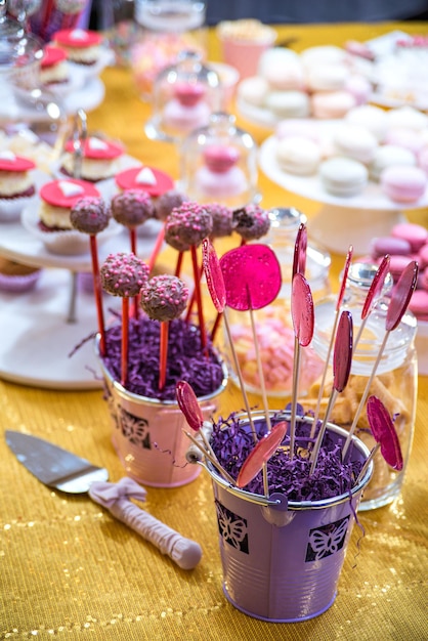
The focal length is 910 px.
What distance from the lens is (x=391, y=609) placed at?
0.91 m

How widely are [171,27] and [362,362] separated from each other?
1.43m

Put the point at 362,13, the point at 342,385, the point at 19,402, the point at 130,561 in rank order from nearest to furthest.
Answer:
the point at 342,385
the point at 130,561
the point at 19,402
the point at 362,13

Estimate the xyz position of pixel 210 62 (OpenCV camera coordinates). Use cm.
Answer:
(-1, -65, 229)

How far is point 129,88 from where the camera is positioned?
7.32 feet

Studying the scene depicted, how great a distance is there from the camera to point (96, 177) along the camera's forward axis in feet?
4.66

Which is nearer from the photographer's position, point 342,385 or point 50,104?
point 342,385

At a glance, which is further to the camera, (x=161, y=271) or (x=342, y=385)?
(x=161, y=271)

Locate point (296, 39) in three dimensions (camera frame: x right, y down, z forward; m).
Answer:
(0.22, -0.75, 2.44)

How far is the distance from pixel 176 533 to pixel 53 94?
94cm

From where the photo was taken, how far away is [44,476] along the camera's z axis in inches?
42.2

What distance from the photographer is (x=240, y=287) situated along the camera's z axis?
0.90 m

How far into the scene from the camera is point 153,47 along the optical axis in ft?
7.13

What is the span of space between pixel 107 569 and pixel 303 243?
40 centimetres

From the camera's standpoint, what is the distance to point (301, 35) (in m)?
2.48

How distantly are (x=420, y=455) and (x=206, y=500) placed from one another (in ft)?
0.93

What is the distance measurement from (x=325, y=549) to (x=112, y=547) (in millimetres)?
254

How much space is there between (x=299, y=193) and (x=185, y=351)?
0.53 m

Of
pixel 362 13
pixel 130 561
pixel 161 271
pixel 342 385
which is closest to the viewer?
pixel 342 385

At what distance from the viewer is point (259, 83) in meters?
1.93

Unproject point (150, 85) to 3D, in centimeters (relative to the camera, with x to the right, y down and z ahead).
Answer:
(-15, -55, 212)

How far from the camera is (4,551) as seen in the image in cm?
96
